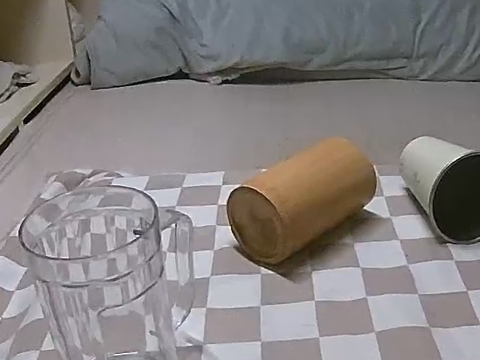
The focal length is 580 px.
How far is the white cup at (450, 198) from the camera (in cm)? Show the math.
Physical span ≈ 8.0 cm
Endpoints: (439, 237), (465, 147)
Span in the image = √((465 − 439)² + (237 − 147)²) = 94 px
Depth = focal length × physical span / span in the image = 580 × 8.0 / 94 = 49.4 cm
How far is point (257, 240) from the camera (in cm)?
47.1
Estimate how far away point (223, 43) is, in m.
1.07
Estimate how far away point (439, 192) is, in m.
0.47
